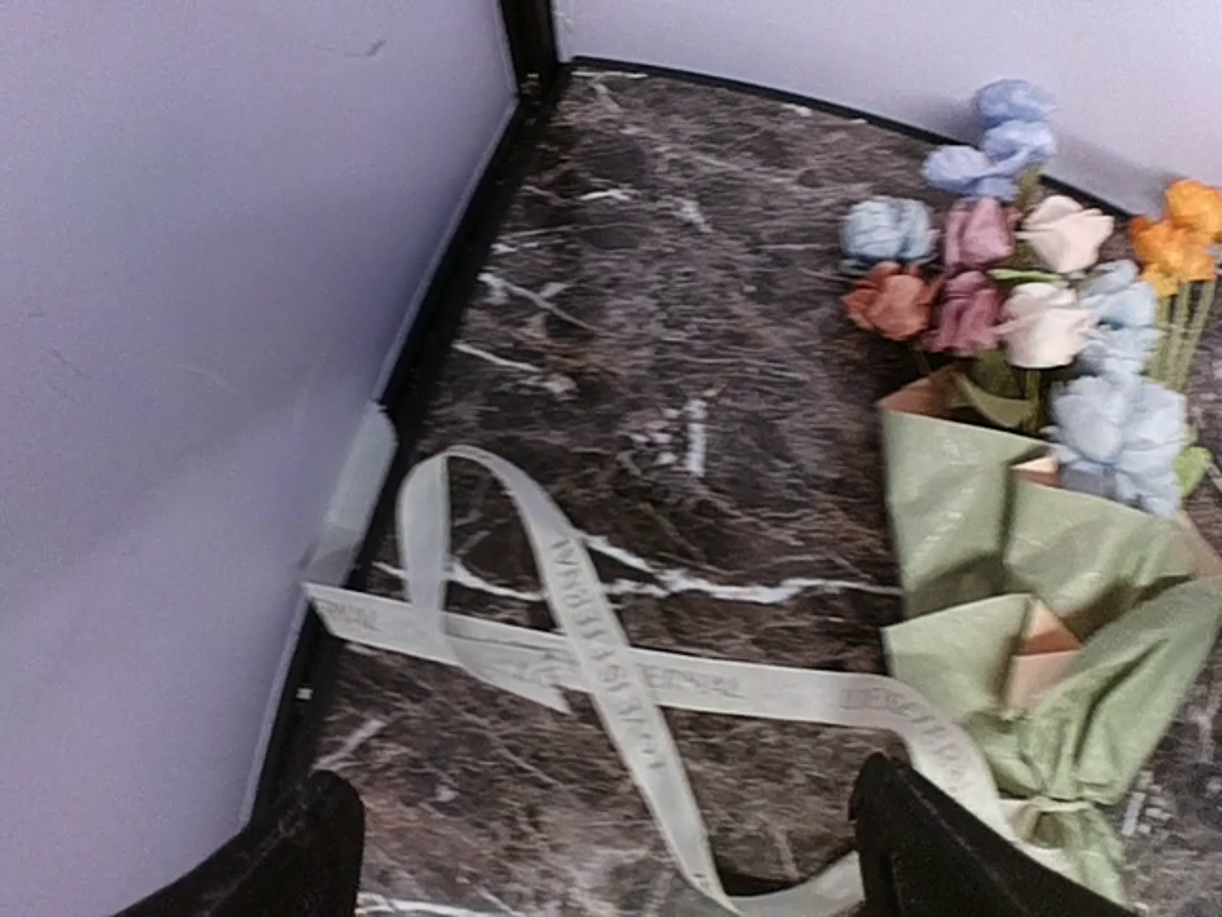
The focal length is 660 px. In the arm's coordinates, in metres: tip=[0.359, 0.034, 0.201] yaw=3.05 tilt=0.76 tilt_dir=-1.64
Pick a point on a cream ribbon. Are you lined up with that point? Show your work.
Cream ribbon: at (592, 658)
Going straight down, the gripper lands at: (616, 729)
Gap right in the image: about -0.010 m
Gap up in the image: about 0.031 m
Image right, in the arm's axes = (cos(yaw), sin(yaw)) = (cos(3.05), sin(3.05)) = (-0.996, 0.091)
Image up, in the arm's axes = (-sin(yaw), cos(yaw)) = (-0.091, -0.996)
Move = gap right * image right + gap up * image up = -0.010 * (-0.996, 0.091) + 0.031 * (-0.091, -0.996) = (0.007, -0.032) m
Target = tip + move = (0.359, 0.034) + (0.007, -0.032) = (0.366, 0.002) m
Distance to move = sqrt(0.007^2 + (-0.032)^2) = 0.033 m
Lined up (within 0.02 m)? 0.033 >= 0.02, so no
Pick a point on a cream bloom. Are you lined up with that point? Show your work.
Cream bloom: at (1066, 230)
Going straight down, the gripper lands at: (616, 729)
Gap right in the image: about 0.235 m
Gap up in the image: about 0.214 m
Image right, in the arm's axes = (cos(yaw), sin(yaw)) = (cos(3.05), sin(3.05)) = (-0.996, 0.091)
Image up, in the arm's axes = (-sin(yaw), cos(yaw)) = (-0.091, -0.996)
Move = gap right * image right + gap up * image up = 0.235 * (-0.996, 0.091) + 0.214 * (-0.091, -0.996) = (-0.254, -0.192) m
Target = tip + move = (0.359, 0.034) + (-0.254, -0.192) = (0.105, -0.158) m
Distance to move = sqrt((-0.254)^2 + (-0.192)^2) = 0.318 m
Lined up (within 0.02 m)? 0.318 >= 0.02, so no
